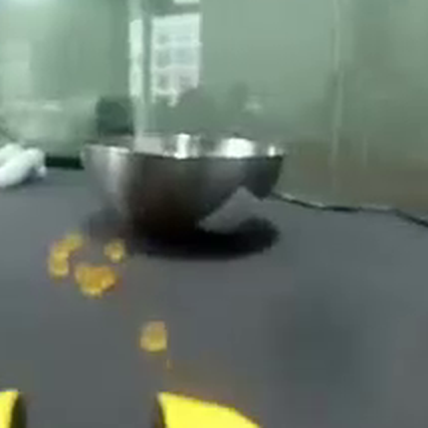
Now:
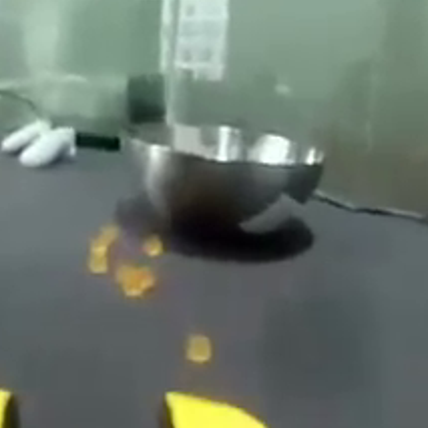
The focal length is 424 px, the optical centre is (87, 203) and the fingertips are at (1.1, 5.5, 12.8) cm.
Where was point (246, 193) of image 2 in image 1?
[204, 190]
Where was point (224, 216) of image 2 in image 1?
[184, 215]
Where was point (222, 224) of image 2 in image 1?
[183, 223]
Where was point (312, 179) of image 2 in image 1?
[271, 173]
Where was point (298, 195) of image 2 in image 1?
[257, 190]
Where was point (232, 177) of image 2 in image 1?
[190, 175]
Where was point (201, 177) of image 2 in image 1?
[161, 177]
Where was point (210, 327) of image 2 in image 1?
[172, 321]
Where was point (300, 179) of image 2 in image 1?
[257, 172]
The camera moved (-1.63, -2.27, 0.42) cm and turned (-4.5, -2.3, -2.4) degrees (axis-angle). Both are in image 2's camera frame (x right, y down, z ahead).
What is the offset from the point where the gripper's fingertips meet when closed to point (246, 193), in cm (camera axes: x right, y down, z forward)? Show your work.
Match in image 1: (204, 190)
Lens distortion: small
With the camera's turn undone = (204, 190) rotated by (4.5, 2.3, 2.4) degrees = (224, 162)
Shift in y = 162 - 193 = -31 px
Pixels from centre = 162 - 203 = -41 px
Depth = (focal length * move down - pixels from centre * move ahead) / shift = (424 * (-2.27) - (-41) * 0.42) / (-31) = (-962.48 - (-17.22)) / (-31) = -945.26 / (-31) = 30.5 cm
Right of the camera: about 12.0 cm
Down from the camera: about -0.7 cm
Offset = (right, down, depth) - fingertips = (12.0, -0.7, 30.5) - (1.1, 5.5, 12.8) = (10.9, -6.2, 17.7) cm
Between the fingers? no
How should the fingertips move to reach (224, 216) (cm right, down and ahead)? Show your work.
Match in image 1: (184, 215)
Lens distortion: small
With the camera's turn undone = (184, 215) rotated by (4.5, 2.3, 2.4) degrees = (202, 186)
Shift in y = 186 - 216 = -30 px
Pixels from centre = 186 - 203 = -17 px
Depth = (focal length * move down - pixels from centre * move ahead) / shift = (424 * (-2.27) - (-17) * 0.42) / (-30) = (-962.48 - (-7.14)) / (-30) = -955.34 / (-30) = 31.8 cm
Right of the camera: about 10.6 cm
Down from the camera: about 1.0 cm
Offset = (right, down, depth) - fingertips = (10.6, 1.0, 31.8) - (1.1, 5.5, 12.8) = (9.5, -4.5, 19.0) cm
Between the fingers? no
